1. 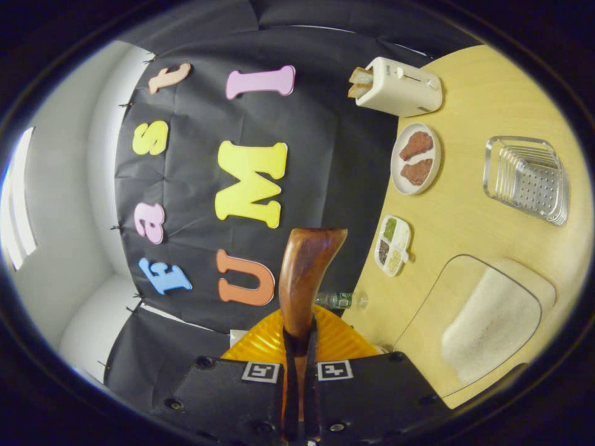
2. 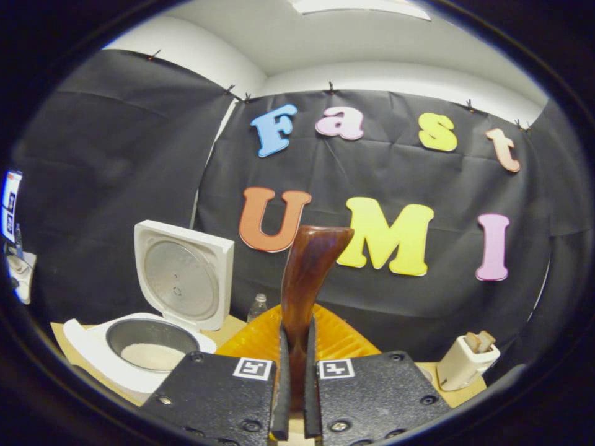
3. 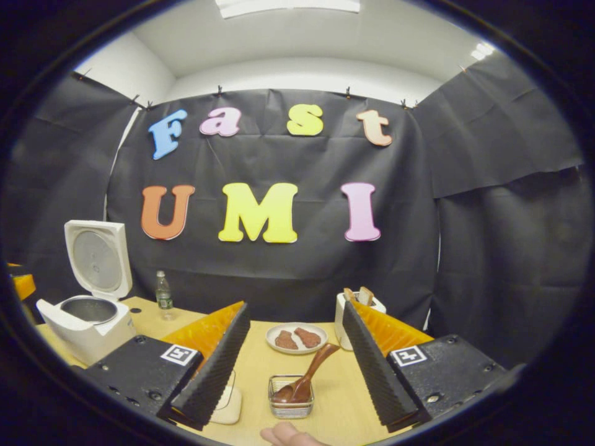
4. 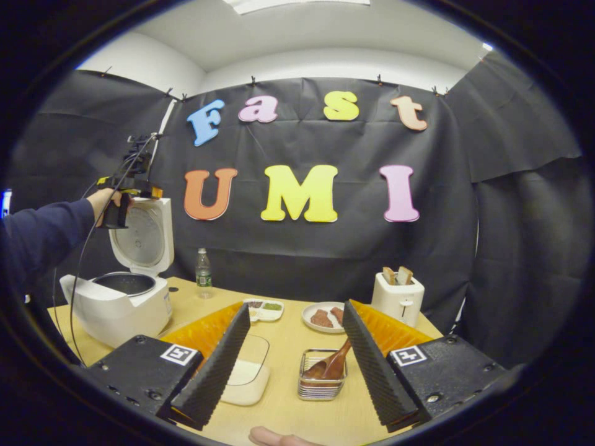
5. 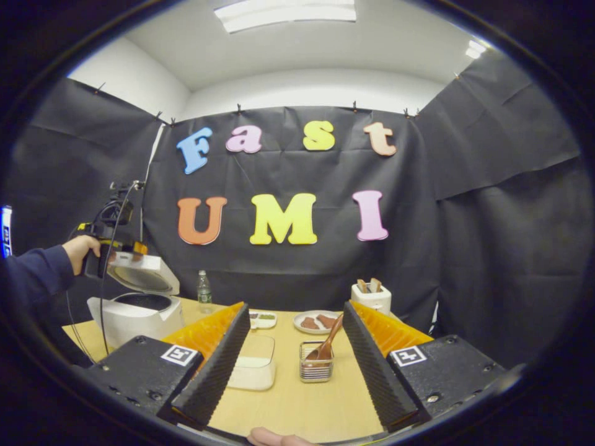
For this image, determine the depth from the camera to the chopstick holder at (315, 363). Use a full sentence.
In this image, the depth of the chopstick holder at (315, 363) is roughly 34.0 centimeters.

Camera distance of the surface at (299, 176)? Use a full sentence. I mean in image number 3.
The camera sees the surface at (299, 176) at a depth of 93.8 centimeters.

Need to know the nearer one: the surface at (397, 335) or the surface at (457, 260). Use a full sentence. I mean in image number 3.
Between the surface at (397, 335) and the surface at (457, 260), the one that comes first in depth is the surface at (397, 335).

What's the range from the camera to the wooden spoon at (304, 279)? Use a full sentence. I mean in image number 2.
The z-distance from the camera to the wooden spoon at (304, 279) is 9.3 centimeters.

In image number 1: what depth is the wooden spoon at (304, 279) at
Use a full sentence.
The wooden spoon at (304, 279) lies at roughly 9.1 centimeters from the camera.

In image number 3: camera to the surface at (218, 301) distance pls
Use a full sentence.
The surface at (218, 301) lies at roughly 80.3 centimeters from the camera.

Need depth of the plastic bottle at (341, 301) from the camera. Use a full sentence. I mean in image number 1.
Relative to the camera, the plastic bottle at (341, 301) sits at a depth of 60.1 centimeters.

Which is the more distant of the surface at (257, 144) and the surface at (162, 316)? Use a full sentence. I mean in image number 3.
Between the surface at (257, 144) and the surface at (162, 316), the object deeper in the scene is the surface at (257, 144).

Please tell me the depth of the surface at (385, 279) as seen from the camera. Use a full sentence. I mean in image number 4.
The depth of the surface at (385, 279) is 56.3 centimeters.

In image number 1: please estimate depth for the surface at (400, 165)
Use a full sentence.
The surface at (400, 165) has a depth from the camera of 49.7 centimeters.

